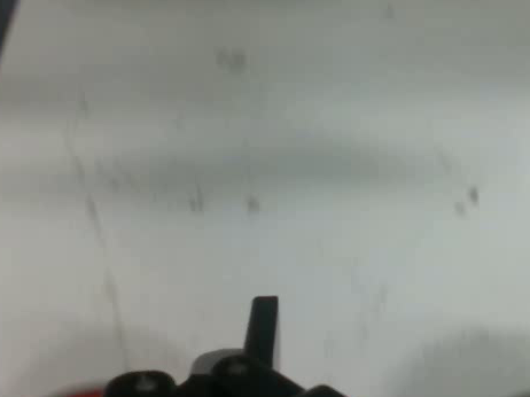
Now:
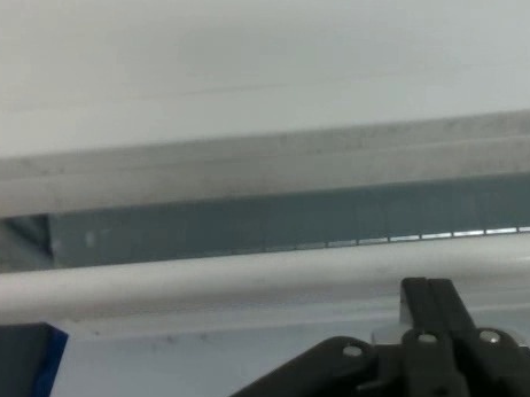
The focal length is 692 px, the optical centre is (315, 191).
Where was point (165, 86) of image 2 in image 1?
out of view
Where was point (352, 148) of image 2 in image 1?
out of view
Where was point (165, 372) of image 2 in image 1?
[124, 12]
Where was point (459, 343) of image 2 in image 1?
on the gripper
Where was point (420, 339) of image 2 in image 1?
on the gripper
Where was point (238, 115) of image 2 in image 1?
out of view
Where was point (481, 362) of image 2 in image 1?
on the gripper
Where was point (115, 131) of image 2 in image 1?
out of view
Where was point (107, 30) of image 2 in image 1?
out of view
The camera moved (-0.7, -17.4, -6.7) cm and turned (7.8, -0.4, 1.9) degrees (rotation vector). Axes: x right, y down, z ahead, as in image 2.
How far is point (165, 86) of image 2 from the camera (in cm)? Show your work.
Match in image 1: out of view, so can't triangulate
Estimated depth ≈ 26.5 cm
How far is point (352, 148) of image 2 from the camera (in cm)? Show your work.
Match in image 1: out of view, so can't triangulate
Estimated depth ≈ 26.1 cm
